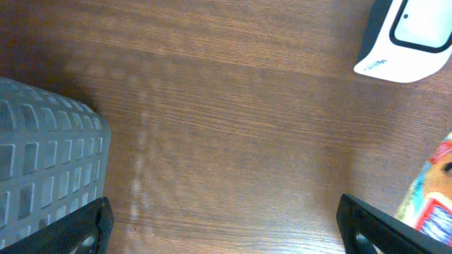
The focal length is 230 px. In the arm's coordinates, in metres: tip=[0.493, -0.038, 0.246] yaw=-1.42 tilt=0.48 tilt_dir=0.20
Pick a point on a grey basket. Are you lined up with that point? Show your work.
Grey basket: at (55, 133)
Going straight down, the gripper lands at: (231, 153)
Offset right in the image: about -0.160 m
Offset up in the image: about 0.029 m
Image right, in the arm's axes = (cos(yaw), sin(yaw)) = (cos(-1.42), sin(-1.42)) = (0.150, -0.989)
Image up, in the arm's axes = (-sin(yaw), cos(yaw)) = (0.989, 0.150)
Move = offset right * image right + offset up * image up = -0.160 * (0.150, -0.989) + 0.029 * (0.989, 0.150) = (0.005, 0.163) m
New position = tip + move = (0.493, -0.038) + (0.005, 0.163) = (0.498, 0.125) m
Length of the move = sqrt(0.005^2 + 0.163^2) = 0.163 m
Lined up (within 0.02 m)? 0.163 >= 0.02, so no
